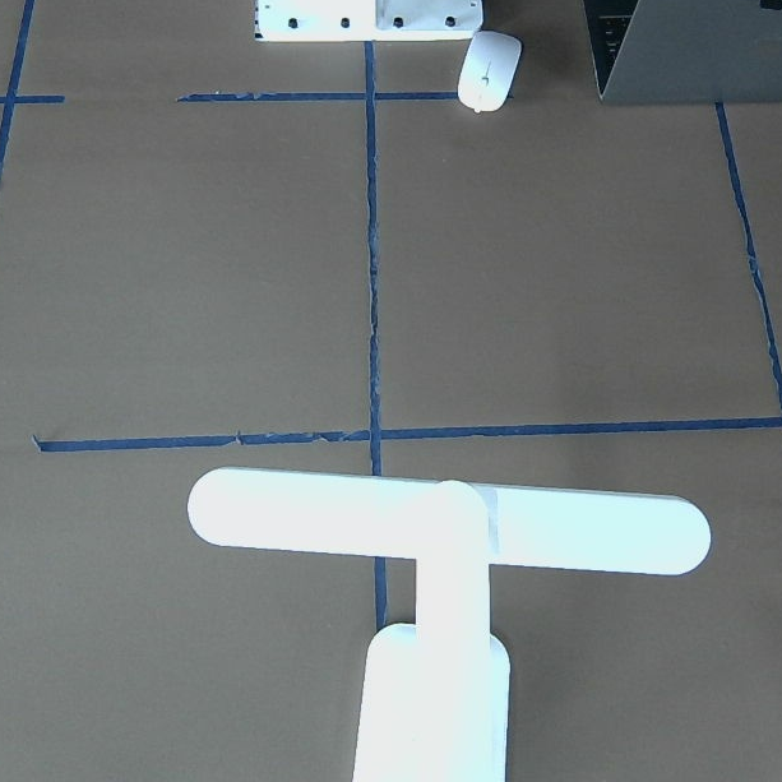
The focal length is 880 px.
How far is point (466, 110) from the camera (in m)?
0.993
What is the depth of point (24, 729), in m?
0.723
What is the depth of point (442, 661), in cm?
43.0
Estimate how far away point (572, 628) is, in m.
0.774
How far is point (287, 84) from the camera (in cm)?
100.3
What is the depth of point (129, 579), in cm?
77.6
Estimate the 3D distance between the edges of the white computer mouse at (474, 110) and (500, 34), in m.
0.107
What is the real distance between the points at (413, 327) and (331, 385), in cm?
10.2
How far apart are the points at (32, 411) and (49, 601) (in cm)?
17.8
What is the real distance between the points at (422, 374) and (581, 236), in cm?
23.0
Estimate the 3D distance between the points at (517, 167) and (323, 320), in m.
0.276
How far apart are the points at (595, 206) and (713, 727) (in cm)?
52.0
